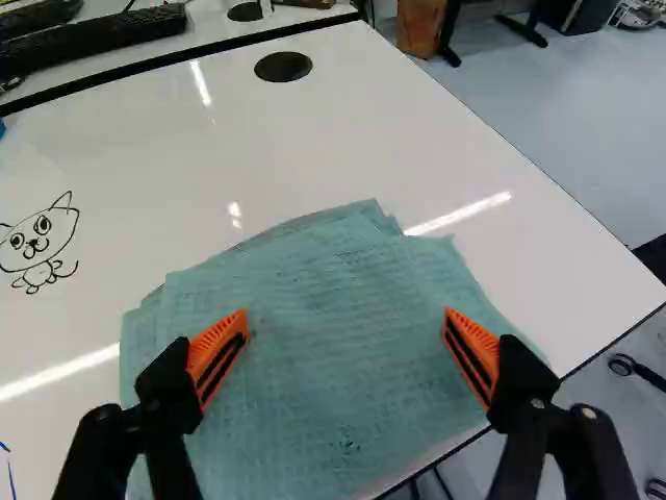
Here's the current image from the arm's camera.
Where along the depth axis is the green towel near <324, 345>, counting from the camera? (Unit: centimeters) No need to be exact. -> Close to 18 cm.
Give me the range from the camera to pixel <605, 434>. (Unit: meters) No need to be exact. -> The depth is 0.09 m.
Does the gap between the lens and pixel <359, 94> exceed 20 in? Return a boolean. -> false
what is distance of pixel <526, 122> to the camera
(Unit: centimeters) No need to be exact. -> The depth is 154 cm.
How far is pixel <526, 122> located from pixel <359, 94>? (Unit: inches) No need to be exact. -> roughly 69 in
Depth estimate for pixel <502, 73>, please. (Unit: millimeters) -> I'd say 1801 mm.
